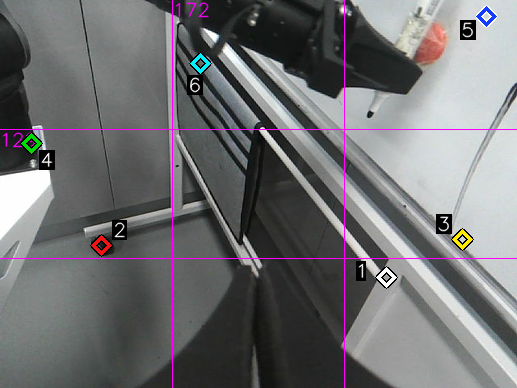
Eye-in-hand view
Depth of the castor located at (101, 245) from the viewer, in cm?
121 cm

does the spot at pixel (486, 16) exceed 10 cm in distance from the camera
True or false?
true

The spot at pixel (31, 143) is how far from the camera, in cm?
44 cm

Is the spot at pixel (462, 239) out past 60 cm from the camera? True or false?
false

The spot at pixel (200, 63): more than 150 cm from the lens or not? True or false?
false

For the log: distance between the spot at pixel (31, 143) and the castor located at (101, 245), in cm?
84 cm

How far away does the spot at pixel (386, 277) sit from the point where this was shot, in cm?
41 cm

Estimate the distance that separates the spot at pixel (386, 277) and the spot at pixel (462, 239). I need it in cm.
11 cm

